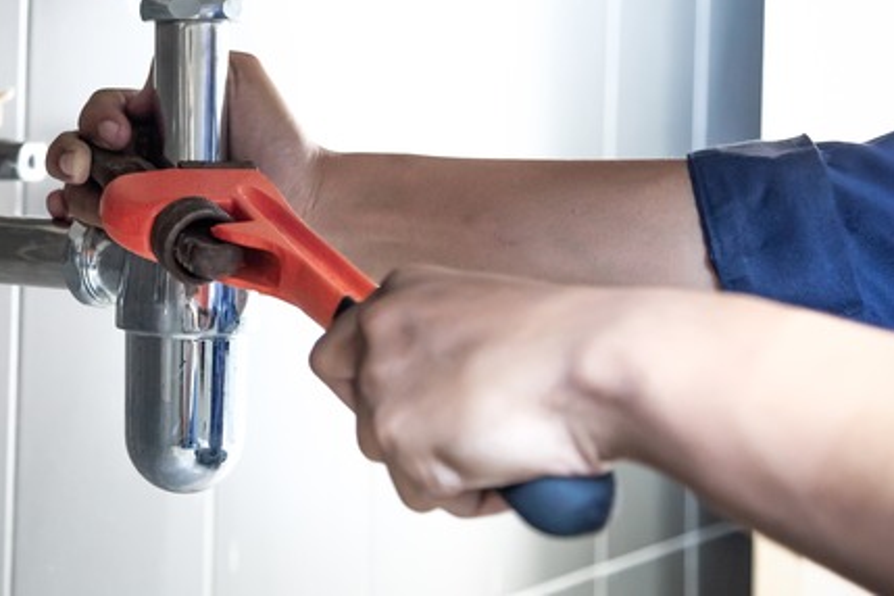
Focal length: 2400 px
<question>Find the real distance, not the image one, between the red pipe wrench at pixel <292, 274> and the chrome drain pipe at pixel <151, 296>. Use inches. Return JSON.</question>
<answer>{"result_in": 5.9}</answer>
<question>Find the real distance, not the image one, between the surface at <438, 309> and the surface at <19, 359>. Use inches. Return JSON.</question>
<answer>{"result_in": 25.4}</answer>
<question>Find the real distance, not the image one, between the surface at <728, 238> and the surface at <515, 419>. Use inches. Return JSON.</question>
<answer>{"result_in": 15.5}</answer>
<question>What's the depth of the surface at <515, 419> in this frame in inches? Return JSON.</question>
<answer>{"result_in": 32.4}</answer>
